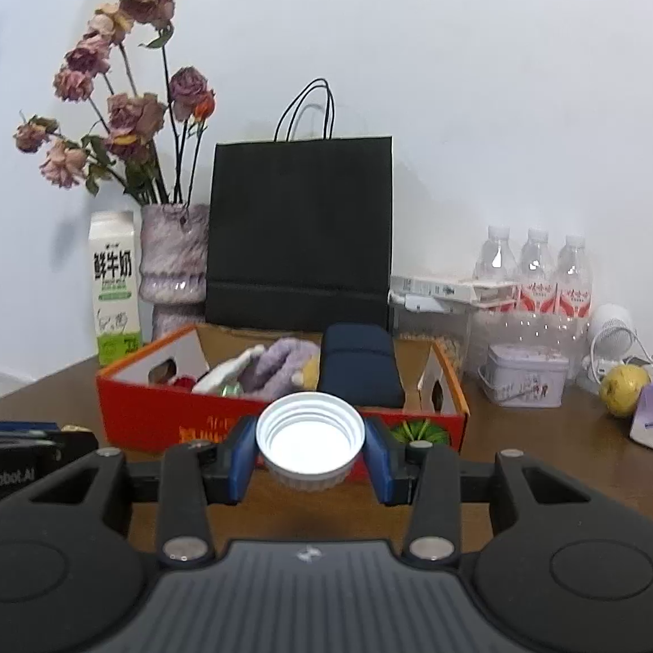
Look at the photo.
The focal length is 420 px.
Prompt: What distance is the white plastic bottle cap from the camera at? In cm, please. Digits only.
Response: 14.0

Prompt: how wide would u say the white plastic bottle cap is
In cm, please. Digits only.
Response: 3.6

